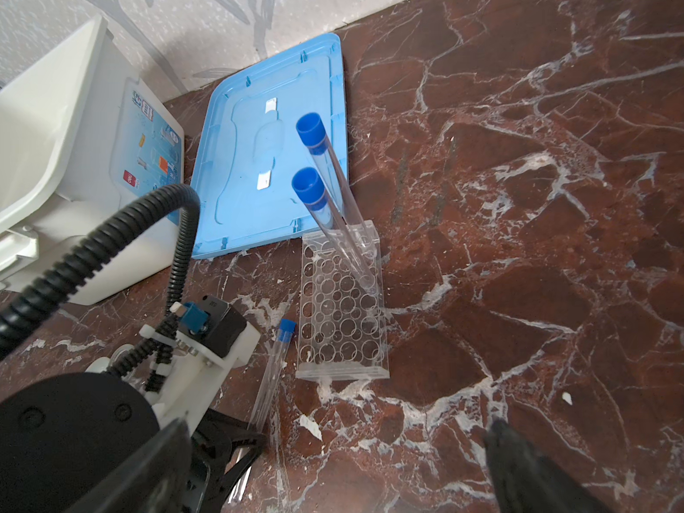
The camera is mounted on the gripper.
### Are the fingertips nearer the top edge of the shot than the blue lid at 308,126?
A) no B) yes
A)

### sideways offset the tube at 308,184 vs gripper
Left: 0.012 m.

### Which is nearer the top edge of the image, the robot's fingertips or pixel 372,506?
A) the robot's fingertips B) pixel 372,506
A)

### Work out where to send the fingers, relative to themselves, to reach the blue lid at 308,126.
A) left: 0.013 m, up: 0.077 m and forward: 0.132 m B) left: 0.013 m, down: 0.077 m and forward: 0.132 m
A)

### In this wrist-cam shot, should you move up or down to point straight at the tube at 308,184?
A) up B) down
A)

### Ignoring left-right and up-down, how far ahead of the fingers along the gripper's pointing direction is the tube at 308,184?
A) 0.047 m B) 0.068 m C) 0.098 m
C)

